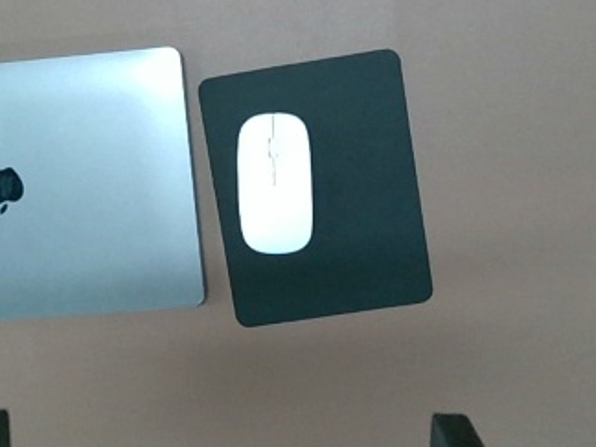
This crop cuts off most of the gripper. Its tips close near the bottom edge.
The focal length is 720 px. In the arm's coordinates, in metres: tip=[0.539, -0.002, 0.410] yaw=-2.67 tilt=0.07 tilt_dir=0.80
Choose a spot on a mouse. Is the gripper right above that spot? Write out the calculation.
Mouse: at (275, 181)
Going straight down, the gripper lands at: (288, 182)
Offset right in the picture ≈ -0.011 m
Offset up in the picture ≈ 0.001 m
Picture right, in the arm's axes = (cos(yaw), sin(yaw)) = (cos(-2.67), sin(-2.67)) = (-0.891, -0.454)
Picture up, in the arm's axes = (-sin(yaw), cos(yaw)) = (0.454, -0.891)
Move = offset right × picture right + offset up × picture up = -0.011 × (-0.891, -0.454) + 0.001 × (0.454, -0.891) = (0.010, 0.004) m
Target = tip + move = (0.539, -0.002) + (0.010, 0.004) = (0.549, 0.002) m
Length of the move = √(0.010² + 0.004²) = 0.011 m
Lined up (within 0.02 m)? 0.011 < 0.02, so yes
